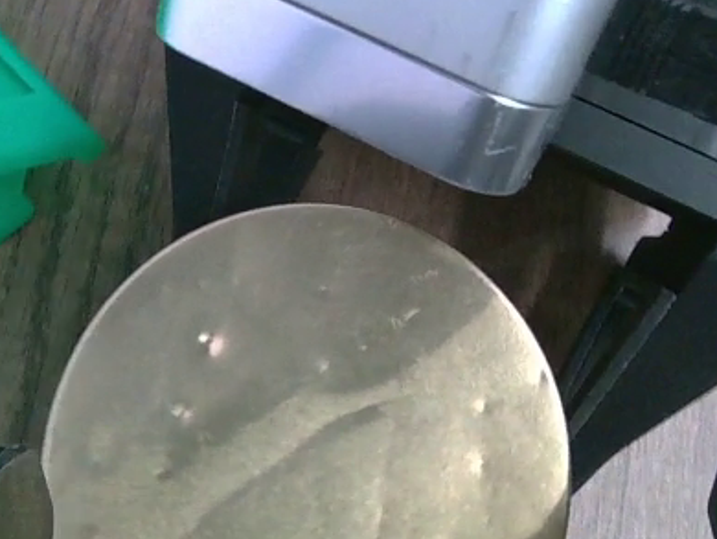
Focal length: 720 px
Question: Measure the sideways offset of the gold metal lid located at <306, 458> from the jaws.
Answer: The side offset from the fingertips to the gold metal lid located at <306, 458> works out to 1.2 cm left.

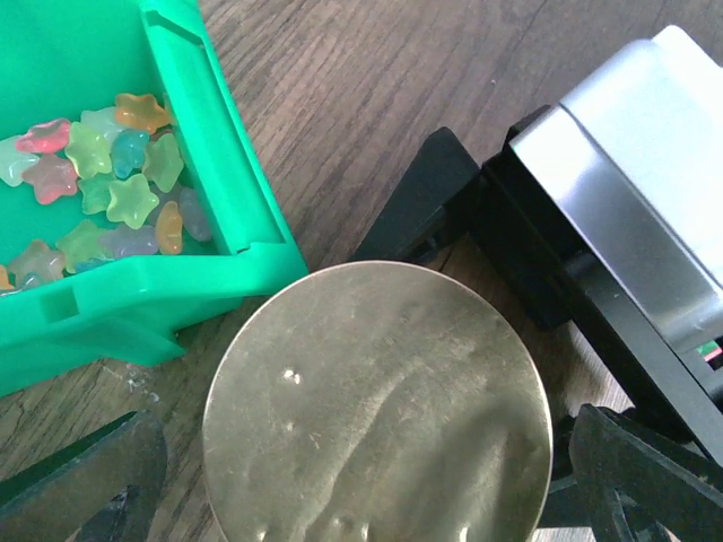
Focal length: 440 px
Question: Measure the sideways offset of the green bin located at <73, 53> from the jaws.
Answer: The side offset from the fingertips to the green bin located at <73, 53> works out to 10.5 cm left.

